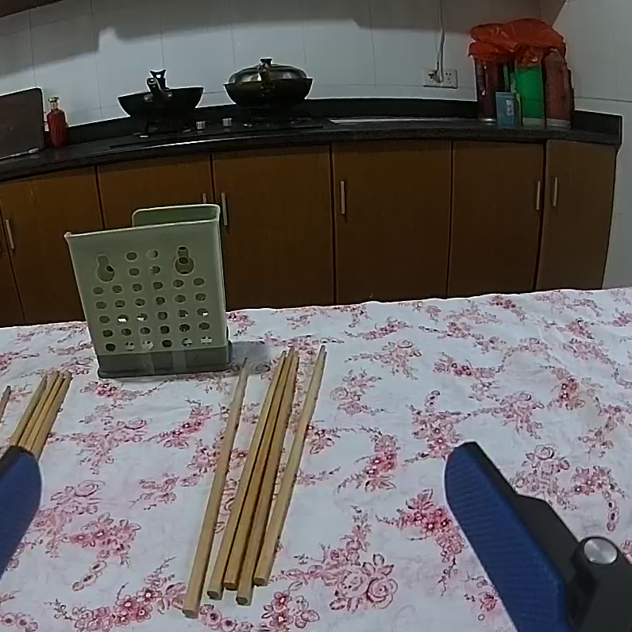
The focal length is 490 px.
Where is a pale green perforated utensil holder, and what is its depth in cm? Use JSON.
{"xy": [149, 283], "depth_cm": 41.7}
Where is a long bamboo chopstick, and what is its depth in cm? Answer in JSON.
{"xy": [237, 398], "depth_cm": 40.3}
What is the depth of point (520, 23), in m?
1.615
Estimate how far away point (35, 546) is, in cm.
26.6
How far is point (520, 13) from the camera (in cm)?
169.1
